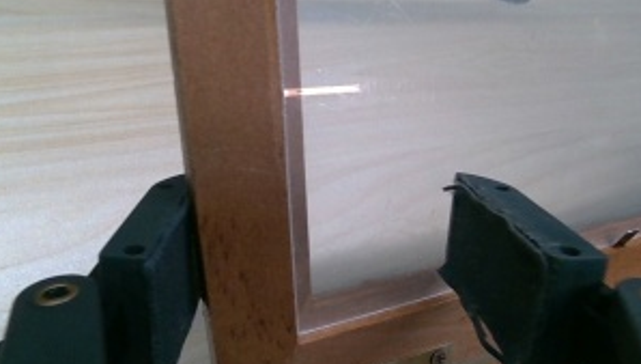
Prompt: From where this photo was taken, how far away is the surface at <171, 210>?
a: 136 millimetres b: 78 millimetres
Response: b

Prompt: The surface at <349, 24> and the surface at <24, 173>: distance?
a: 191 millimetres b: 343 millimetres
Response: a

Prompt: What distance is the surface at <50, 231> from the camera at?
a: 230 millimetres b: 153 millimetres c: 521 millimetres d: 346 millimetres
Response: b

